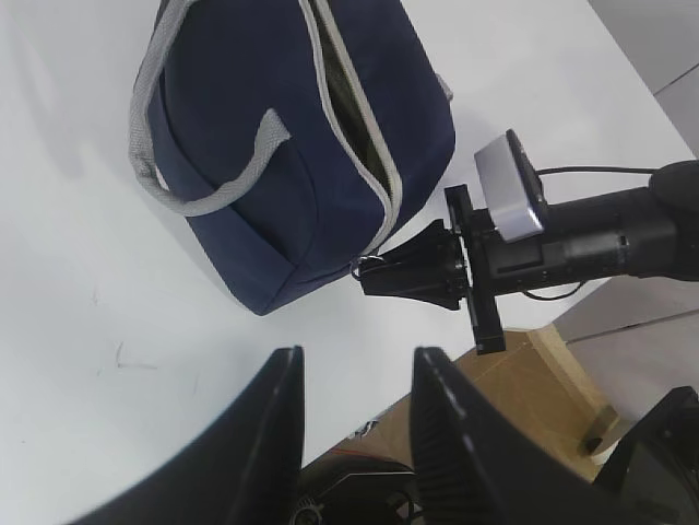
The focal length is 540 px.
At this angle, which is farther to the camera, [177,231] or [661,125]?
[661,125]

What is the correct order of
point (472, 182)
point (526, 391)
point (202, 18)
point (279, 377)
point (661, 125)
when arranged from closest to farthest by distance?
point (279, 377) < point (202, 18) < point (472, 182) < point (661, 125) < point (526, 391)

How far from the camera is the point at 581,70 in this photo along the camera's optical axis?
2.467ft

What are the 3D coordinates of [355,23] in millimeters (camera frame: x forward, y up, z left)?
(338, 138, -4)

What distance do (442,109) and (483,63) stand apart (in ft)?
1.168

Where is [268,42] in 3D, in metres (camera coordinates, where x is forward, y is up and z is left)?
(0.289, 0.108, 0.044)

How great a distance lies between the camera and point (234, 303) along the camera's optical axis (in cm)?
46.7

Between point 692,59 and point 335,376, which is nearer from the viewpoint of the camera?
point 335,376

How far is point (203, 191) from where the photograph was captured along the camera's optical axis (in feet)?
1.196

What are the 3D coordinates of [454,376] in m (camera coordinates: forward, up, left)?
(0.101, -0.025, -0.020)

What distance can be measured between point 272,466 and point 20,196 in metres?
0.440

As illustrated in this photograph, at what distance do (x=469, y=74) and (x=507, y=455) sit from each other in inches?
25.54

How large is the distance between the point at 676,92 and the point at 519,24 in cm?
39.2

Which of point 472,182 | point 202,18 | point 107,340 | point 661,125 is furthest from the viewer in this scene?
point 661,125

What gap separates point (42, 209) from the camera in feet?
1.435

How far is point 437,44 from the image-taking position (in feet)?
2.178

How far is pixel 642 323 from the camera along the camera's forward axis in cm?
126.0

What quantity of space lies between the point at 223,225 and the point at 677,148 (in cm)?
69.5

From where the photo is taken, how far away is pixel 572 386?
1.552 m

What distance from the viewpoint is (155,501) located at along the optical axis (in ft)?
0.213

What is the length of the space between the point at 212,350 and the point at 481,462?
15.79 inches

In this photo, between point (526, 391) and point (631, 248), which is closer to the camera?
point (631, 248)

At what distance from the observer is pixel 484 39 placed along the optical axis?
0.699 metres
